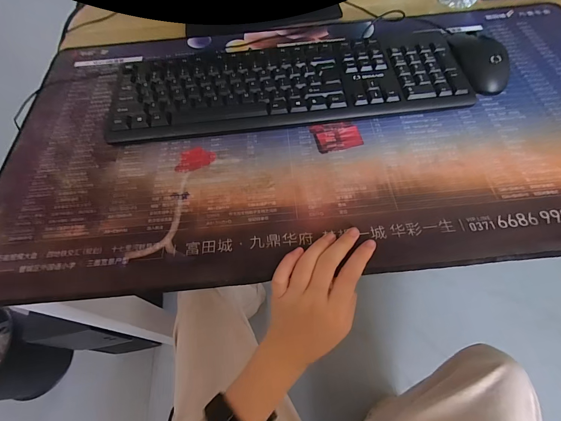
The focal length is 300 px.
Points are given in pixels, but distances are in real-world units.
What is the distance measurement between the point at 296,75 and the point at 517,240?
0.304 metres

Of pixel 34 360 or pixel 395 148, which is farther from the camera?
pixel 34 360

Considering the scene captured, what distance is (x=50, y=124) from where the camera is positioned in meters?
0.395

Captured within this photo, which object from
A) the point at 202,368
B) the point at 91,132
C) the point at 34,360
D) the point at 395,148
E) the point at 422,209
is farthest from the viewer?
the point at 34,360

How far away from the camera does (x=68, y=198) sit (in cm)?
33.4

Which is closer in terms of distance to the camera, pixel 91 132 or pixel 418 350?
pixel 91 132

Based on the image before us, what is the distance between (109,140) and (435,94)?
1.286ft

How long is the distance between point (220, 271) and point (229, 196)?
3.29 inches

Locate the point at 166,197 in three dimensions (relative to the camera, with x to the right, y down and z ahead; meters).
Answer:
(-0.123, -0.014, 0.329)

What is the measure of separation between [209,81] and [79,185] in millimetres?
198

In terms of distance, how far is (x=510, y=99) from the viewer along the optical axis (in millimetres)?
376

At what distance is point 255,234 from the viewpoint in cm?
30.0

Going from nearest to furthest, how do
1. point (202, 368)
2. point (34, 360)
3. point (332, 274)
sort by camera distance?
point (332, 274)
point (202, 368)
point (34, 360)

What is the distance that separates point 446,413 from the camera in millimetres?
457

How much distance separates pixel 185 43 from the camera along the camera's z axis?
0.470m

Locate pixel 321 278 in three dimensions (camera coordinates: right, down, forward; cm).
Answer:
(3.7, 6.0, 27.1)

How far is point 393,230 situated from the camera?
0.974ft

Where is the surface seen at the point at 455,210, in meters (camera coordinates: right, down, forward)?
(0.176, 0.000, 0.305)

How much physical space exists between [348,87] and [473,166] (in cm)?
16.9

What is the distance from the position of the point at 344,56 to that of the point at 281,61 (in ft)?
0.272

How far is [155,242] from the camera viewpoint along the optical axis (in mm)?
302

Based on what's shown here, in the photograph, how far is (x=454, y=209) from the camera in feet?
1.003

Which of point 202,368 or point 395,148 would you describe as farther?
point 202,368
